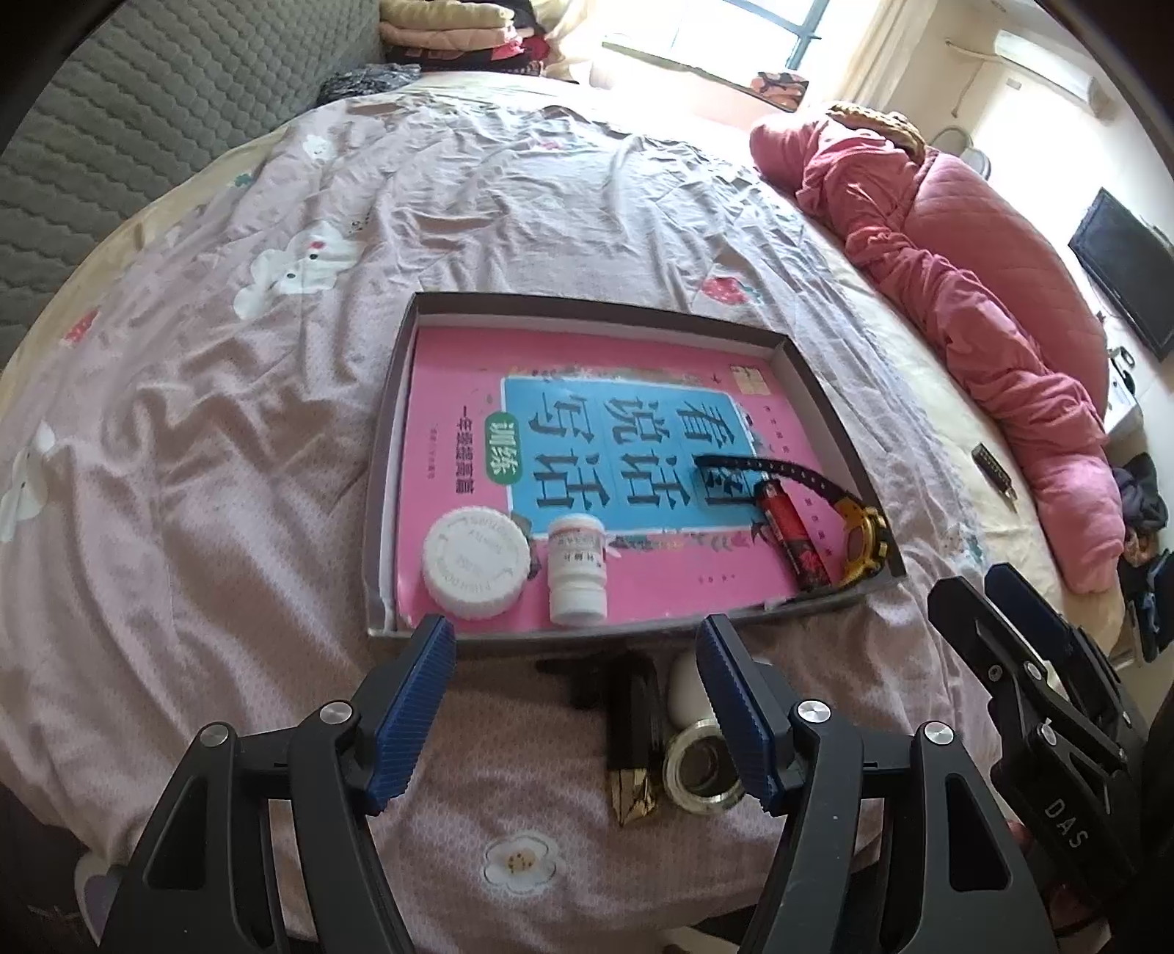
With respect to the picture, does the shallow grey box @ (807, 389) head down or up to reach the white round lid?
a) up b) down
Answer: b)
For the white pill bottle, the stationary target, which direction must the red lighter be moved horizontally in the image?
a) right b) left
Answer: b)
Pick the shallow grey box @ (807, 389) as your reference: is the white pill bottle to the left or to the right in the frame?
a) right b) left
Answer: b)
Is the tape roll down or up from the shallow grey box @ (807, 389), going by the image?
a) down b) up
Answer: a)
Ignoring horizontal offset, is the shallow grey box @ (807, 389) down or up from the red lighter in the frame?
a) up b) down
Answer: a)
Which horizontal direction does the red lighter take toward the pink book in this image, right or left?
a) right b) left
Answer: b)
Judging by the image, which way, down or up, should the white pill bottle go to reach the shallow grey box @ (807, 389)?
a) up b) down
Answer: a)
